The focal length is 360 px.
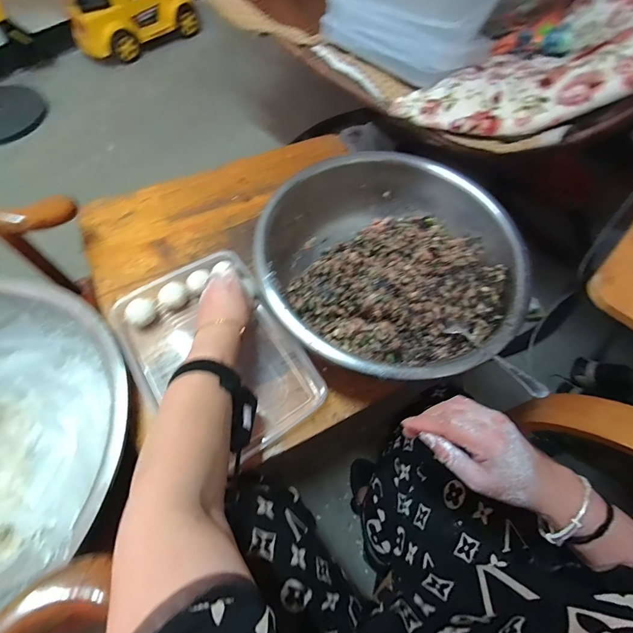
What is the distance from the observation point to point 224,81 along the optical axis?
1.630 metres

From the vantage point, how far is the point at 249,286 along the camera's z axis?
1.878 ft

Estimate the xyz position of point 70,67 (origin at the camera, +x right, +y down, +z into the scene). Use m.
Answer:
(-1.191, -1.207, 1.672)

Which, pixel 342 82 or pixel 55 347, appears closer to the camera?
pixel 55 347

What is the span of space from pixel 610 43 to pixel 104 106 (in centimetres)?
180.0

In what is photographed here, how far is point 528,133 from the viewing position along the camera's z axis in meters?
0.650

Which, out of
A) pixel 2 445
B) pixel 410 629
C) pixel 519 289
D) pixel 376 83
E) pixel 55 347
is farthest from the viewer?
pixel 376 83

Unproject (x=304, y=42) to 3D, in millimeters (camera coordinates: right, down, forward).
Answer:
(-31, -714, 913)

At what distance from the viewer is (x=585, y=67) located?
0.578 m

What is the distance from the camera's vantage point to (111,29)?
5.103 ft

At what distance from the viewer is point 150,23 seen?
5.631 ft

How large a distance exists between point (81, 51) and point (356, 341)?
220.1cm

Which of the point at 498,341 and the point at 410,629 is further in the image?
the point at 498,341

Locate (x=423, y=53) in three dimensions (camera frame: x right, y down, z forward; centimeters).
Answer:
(24.1, -59.5, 80.1)

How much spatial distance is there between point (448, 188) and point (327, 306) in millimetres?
296

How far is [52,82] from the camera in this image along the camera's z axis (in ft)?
5.255

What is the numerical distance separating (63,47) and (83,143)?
69.2cm

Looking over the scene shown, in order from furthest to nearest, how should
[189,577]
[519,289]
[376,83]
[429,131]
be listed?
[376,83], [429,131], [519,289], [189,577]

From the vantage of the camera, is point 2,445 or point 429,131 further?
point 429,131

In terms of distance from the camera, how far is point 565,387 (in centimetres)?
97.3

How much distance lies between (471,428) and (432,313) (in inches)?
7.14

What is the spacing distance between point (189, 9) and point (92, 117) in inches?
31.82

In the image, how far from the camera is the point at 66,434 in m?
0.591
